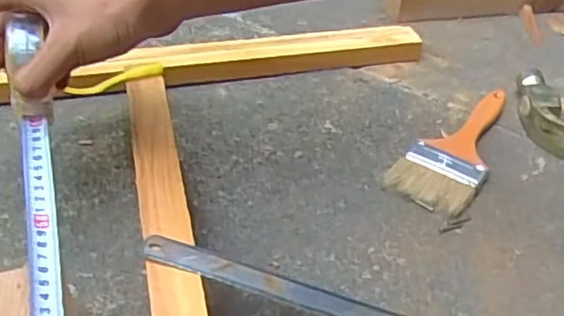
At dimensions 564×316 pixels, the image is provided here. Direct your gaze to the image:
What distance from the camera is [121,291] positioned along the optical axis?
0.457 meters

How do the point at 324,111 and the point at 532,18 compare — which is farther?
the point at 532,18

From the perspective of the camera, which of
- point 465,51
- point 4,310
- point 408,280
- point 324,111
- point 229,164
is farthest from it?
point 465,51

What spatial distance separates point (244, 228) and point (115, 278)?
0.104 m

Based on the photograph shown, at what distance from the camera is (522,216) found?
52.5 cm

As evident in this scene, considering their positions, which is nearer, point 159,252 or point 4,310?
point 4,310

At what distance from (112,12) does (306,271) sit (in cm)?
22.7

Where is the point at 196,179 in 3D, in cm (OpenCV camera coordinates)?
(-7.3, 1.9, 54.8)

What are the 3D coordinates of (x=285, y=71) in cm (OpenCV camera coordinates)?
(0.4, -9.2, 68.4)

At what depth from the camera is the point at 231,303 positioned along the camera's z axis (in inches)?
17.54

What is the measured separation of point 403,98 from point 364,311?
297mm

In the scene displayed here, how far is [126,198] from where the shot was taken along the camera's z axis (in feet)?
1.741

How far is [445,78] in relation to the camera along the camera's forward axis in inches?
27.04

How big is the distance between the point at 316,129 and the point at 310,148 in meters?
0.028

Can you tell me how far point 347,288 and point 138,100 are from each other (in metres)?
0.244

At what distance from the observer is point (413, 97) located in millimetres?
651

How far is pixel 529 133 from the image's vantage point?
61.0 cm

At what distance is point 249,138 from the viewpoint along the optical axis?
598mm

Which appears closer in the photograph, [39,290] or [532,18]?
[39,290]

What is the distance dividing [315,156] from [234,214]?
10.1 centimetres

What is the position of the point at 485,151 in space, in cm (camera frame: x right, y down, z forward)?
(18.9, -0.6, 58.6)

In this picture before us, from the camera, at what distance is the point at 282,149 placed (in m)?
0.585

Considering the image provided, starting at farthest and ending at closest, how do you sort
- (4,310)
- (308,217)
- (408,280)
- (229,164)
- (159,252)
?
(229,164) → (308,217) → (408,280) → (159,252) → (4,310)
